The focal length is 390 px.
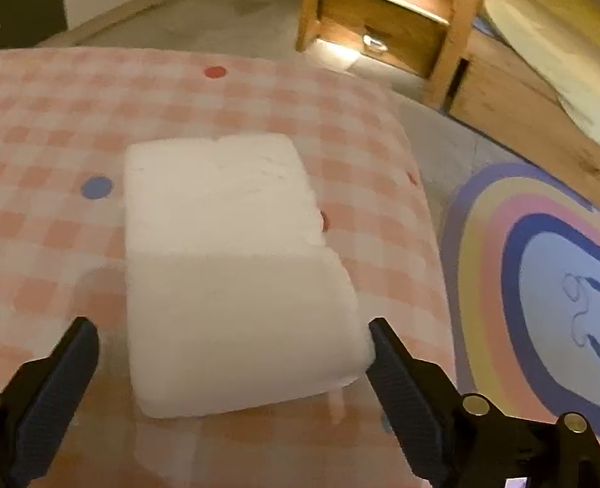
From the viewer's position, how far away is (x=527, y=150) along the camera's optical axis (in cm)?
100.6

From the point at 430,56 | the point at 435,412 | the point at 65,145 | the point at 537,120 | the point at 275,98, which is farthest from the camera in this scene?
the point at 430,56

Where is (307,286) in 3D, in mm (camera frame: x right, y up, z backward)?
(2, -12, -116)

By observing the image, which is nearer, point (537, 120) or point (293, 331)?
point (293, 331)

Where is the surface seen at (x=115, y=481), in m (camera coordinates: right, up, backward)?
(-0.053, -0.075, -0.095)

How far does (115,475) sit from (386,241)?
146 millimetres

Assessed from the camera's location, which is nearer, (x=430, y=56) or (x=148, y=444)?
(x=148, y=444)

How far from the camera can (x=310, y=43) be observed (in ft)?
3.833

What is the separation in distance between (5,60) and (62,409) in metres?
0.277

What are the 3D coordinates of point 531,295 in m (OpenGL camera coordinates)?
(0.505, -0.115, -0.735)

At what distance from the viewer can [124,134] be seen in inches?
7.16

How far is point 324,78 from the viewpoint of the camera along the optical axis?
251 mm

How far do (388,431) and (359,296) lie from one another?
0.055 m

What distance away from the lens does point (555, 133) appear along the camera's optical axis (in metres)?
0.919

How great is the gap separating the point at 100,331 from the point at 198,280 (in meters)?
0.048

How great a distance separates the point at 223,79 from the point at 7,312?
0.601 feet

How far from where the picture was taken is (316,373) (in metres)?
0.106

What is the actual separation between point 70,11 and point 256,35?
61.7 centimetres

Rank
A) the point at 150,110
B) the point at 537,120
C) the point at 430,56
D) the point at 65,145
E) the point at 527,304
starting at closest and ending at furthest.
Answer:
the point at 65,145 → the point at 150,110 → the point at 527,304 → the point at 537,120 → the point at 430,56

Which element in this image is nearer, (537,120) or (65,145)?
(65,145)

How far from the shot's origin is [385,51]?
114.6 centimetres

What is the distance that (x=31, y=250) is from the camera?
0.133 meters

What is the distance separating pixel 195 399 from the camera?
0.095m
